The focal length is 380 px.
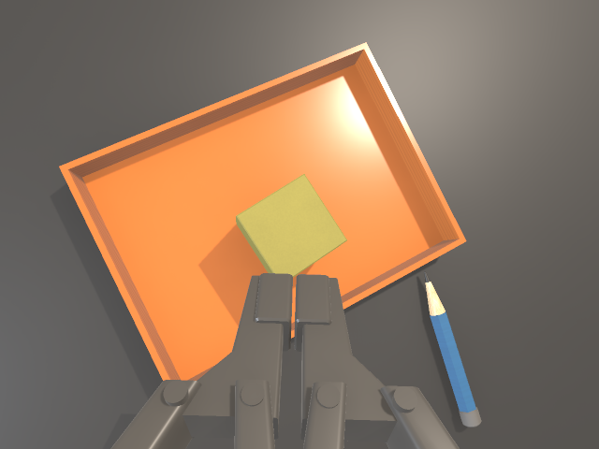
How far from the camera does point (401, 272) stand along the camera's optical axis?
19.6 centimetres

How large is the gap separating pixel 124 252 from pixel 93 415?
80 millimetres

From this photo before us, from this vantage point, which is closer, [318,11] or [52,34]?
[52,34]

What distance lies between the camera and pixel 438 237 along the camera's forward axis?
21.9 centimetres

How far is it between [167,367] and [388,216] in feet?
0.46

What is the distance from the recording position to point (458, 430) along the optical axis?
0.21 meters

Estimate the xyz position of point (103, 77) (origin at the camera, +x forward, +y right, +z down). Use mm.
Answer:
(200, -104, -78)

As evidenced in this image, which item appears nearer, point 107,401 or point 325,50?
point 107,401

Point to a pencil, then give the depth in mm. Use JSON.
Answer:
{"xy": [451, 358], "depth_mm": 206}

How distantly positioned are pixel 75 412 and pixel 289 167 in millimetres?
162

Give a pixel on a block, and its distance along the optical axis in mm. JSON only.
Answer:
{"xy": [290, 228], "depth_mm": 169}

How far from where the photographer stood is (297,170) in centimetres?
20.9

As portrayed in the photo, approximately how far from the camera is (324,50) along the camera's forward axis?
0.22m

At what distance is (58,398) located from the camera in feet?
0.60

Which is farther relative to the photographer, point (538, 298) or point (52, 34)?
point (538, 298)

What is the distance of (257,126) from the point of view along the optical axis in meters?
0.21

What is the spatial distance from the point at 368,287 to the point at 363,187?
57mm

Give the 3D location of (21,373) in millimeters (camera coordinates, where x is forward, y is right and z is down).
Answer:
(181, -133, 71)

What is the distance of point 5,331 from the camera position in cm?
18.1

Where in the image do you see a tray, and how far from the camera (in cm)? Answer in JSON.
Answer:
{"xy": [232, 163], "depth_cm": 20.4}
